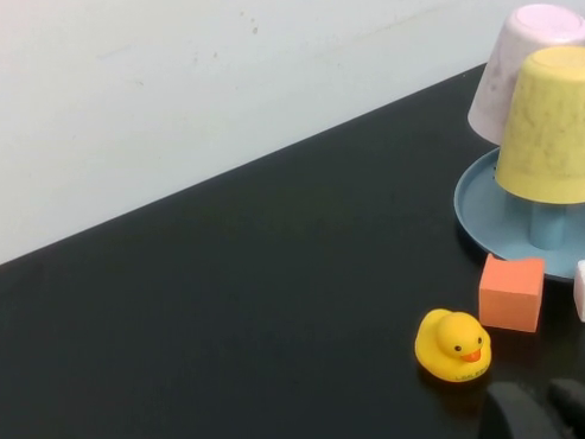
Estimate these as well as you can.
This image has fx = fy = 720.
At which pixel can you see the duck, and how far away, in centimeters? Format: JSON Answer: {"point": [451, 345], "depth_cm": 44.3}
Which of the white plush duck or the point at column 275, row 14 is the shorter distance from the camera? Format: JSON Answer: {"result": null}
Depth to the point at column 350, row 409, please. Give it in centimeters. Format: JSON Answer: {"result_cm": 44.5}
